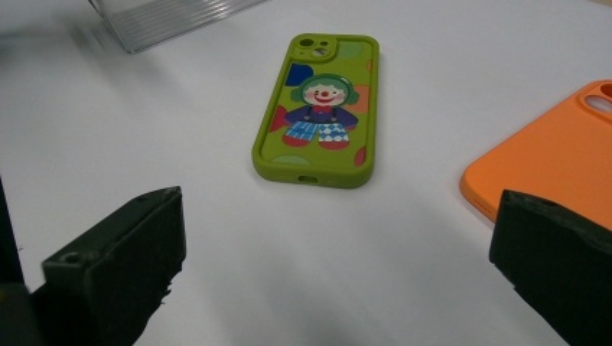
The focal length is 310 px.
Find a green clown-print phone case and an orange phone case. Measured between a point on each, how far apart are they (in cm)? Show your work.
Green clown-print phone case: pixel (313, 147), depth ≈ 19.5 cm
Orange phone case: pixel (549, 163), depth ≈ 17.9 cm
Offset across the image ≈ 13.6 cm
Depth offset = 19.5 − 17.9 = 1.6 cm
Distance = √(offset across the image² + depth offset²) = √(13.6² + 1.6²) = 13.7 cm
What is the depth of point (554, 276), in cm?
7.0
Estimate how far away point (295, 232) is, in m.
0.173
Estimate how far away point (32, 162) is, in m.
0.221
